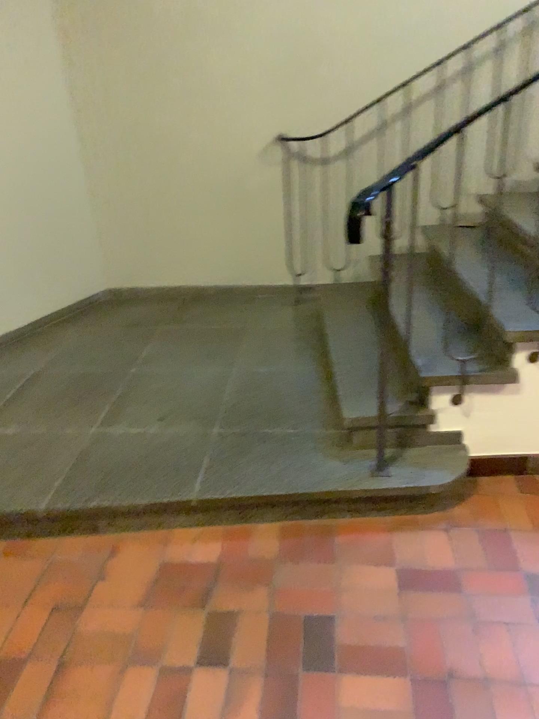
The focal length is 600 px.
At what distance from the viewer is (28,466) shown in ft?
7.99

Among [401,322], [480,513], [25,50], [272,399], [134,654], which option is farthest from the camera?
[25,50]

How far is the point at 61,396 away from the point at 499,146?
2880mm

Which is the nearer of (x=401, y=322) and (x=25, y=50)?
(x=401, y=322)

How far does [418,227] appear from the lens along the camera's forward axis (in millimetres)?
3729

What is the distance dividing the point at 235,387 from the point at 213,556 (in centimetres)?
96

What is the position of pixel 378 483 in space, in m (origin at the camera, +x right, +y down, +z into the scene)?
(0.41, 0.48, 2.21)

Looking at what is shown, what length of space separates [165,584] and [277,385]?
116 cm

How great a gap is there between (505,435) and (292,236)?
207cm

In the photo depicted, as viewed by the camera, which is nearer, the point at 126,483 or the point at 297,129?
the point at 126,483

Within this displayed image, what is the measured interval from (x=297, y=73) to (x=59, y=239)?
1.80 m

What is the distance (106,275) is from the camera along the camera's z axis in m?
4.19

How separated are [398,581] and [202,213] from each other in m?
2.74

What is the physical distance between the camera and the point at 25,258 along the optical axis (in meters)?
3.62

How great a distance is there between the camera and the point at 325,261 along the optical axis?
401 cm

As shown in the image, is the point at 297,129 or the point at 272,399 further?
the point at 297,129

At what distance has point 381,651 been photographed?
5.69 ft

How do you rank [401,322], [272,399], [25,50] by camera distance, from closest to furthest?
[401,322]
[272,399]
[25,50]

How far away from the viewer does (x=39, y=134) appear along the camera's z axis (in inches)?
140

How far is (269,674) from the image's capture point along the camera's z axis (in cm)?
169

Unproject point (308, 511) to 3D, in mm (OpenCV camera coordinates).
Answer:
(153, 601, 2258)

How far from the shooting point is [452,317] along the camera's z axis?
8.74ft

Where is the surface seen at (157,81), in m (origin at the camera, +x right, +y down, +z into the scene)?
(-0.67, -1.64, 3.63)
